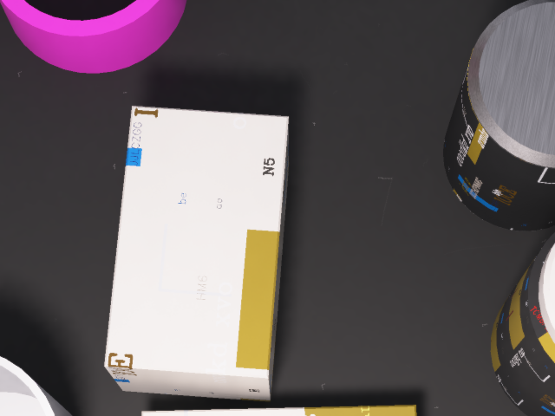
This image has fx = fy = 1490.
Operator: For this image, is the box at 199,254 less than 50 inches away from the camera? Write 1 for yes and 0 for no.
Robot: 1
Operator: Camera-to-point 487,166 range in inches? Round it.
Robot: That's 25 inches.
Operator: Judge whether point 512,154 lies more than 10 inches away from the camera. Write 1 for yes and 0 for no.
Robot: 1
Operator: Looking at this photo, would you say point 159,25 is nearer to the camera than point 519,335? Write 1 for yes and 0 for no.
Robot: 0
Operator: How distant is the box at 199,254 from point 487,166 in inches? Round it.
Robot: Straight line: 5 inches.
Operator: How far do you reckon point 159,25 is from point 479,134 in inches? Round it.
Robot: Straight line: 7 inches.
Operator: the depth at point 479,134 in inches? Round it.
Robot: 24 inches or so.
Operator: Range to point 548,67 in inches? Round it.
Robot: 24 inches, roughly.
